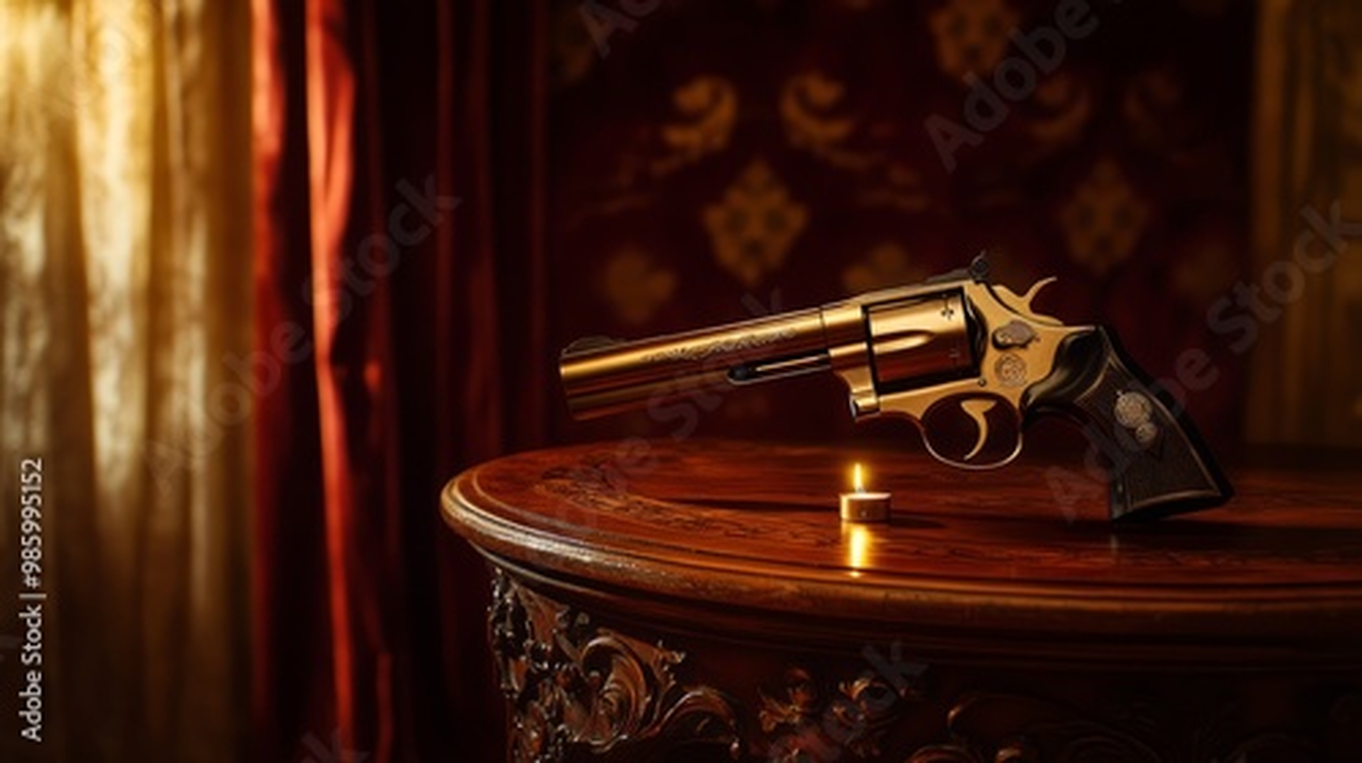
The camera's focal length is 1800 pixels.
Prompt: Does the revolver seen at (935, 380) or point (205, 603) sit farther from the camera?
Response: Point (205, 603) is further away.

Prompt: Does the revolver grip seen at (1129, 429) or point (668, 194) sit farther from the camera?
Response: Point (668, 194) is further away.

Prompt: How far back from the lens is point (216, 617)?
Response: It's roughly 128.7 centimetres from the lens.

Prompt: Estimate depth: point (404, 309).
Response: Depth: 128.0 centimetres.

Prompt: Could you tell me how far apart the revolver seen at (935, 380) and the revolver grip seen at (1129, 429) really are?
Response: Straight line: 10.3 centimetres.

